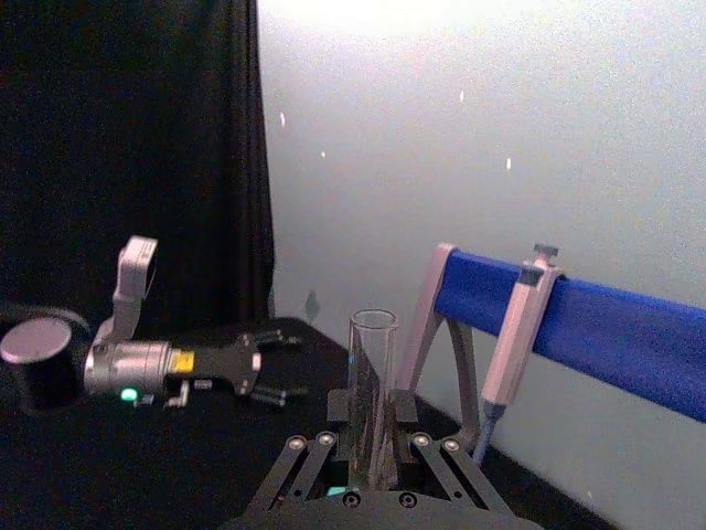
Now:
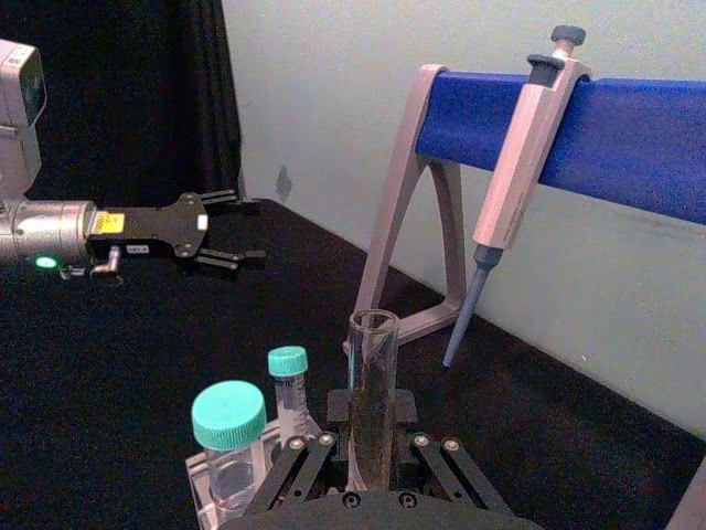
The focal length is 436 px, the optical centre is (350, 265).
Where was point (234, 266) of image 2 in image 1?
[282, 402]
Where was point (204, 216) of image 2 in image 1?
[258, 357]
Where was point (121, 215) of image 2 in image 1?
[191, 355]
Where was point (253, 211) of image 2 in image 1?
[295, 349]
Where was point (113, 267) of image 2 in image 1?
[184, 402]
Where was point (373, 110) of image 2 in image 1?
[395, 257]
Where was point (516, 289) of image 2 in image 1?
[524, 424]
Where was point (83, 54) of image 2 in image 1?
[149, 196]
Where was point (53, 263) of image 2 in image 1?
[135, 395]
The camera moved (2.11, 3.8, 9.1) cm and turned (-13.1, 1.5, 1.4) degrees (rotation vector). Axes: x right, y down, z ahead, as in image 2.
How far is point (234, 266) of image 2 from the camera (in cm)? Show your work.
In image 1: (282, 402)
Lens distortion: small
With the camera's turn undone = (282, 402) rotated by (13.1, -1.5, -1.4) degrees = (276, 300)
Disparity in x = 276 - 234 = 42 px
Pixels from centre = 276 - 350 = -74 px
Depth = (focal length * move right - pixels from centre * move ahead) / disparity = (436 * 2.11 - (-74) * 9.1) / 42 = (919.96 - (-673.4)) / 42 = 1593.36 / 42 = 37.9 cm
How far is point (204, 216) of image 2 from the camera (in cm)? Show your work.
In image 1: (258, 357)
Lens distortion: small
With the camera's turn undone = (258, 357) rotated by (13.1, -1.5, -1.4) degrees = (249, 259)
Disparity in x = 249 - 204 = 45 px
Pixels from centre = 249 - 350 = -101 px
Depth = (focal length * move right - pixels from centre * move ahead) / disparity = (436 * 2.11 - (-101) * 9.1) / 45 = (919.96 - (-919.1)) / 45 = 1839.06 / 45 = 40.9 cm
